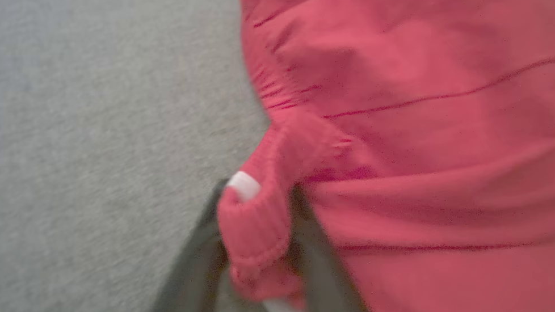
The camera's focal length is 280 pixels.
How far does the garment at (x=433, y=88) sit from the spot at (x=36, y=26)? 19.8 cm
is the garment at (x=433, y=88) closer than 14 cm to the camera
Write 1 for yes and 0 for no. 1
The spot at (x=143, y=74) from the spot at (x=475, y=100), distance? 13.7 cm
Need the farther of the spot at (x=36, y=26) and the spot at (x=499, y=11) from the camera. the spot at (x=36, y=26)
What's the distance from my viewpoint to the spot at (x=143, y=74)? 13.4 cm
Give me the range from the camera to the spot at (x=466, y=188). 8.5 cm
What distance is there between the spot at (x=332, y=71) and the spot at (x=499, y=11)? 5.1 cm
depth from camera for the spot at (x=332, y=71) 10.3 cm
